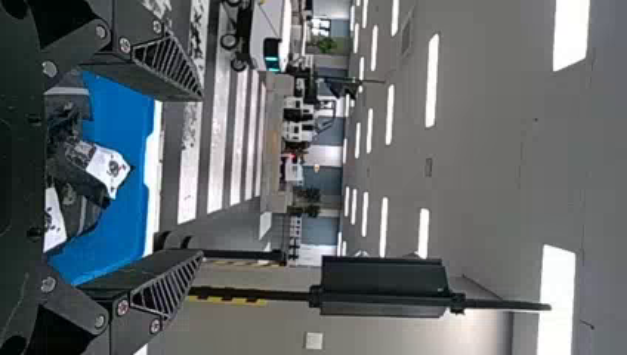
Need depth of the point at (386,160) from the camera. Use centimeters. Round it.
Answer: 700 cm
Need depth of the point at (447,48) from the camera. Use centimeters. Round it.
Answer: 409 cm
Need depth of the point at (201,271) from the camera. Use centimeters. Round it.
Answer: 291 cm
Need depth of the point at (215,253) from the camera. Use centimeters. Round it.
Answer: 250 cm
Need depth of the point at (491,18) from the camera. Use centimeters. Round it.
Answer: 307 cm
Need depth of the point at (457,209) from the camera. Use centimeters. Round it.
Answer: 357 cm
